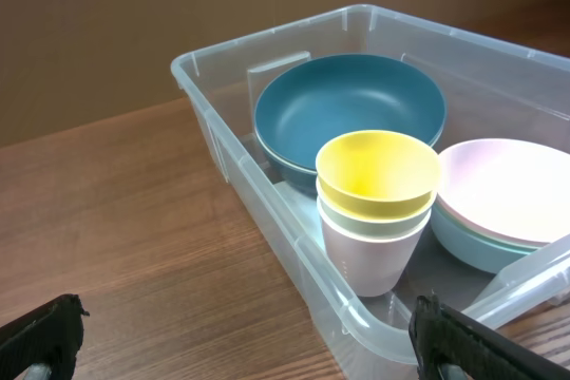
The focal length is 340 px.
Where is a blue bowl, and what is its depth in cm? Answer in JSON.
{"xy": [347, 93], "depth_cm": 42.9}
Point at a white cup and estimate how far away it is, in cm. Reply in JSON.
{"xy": [368, 259], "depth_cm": 22.9}
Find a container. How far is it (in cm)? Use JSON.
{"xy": [512, 86], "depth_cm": 30.0}
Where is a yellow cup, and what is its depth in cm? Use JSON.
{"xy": [378, 167], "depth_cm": 24.4}
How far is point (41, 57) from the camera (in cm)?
52.9
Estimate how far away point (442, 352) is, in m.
0.080
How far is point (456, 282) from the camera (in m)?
0.283
